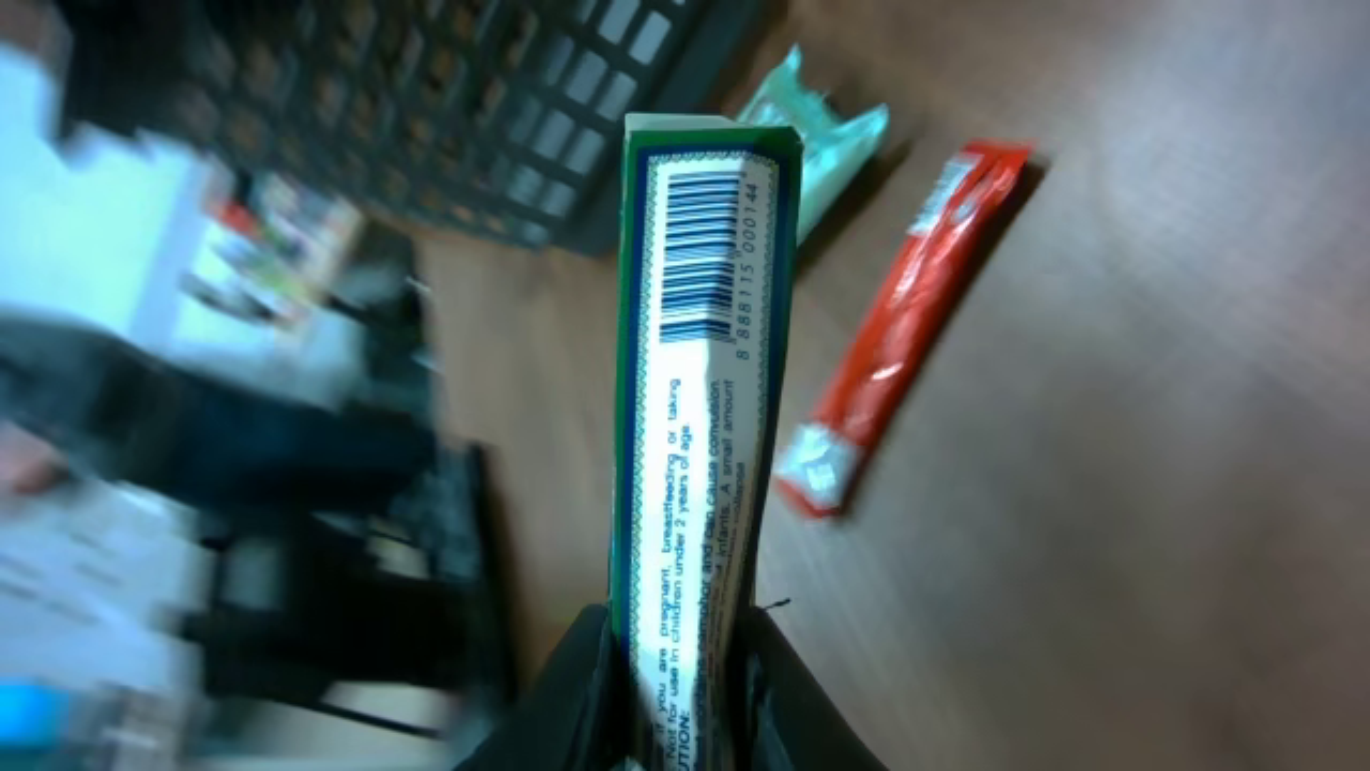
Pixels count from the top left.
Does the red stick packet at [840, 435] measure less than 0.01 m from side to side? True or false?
false

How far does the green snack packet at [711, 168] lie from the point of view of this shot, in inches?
around 3.2 in

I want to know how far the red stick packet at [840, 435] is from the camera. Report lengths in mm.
around 263 mm

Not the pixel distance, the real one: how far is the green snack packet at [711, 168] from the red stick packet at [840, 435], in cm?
around 19.6 cm

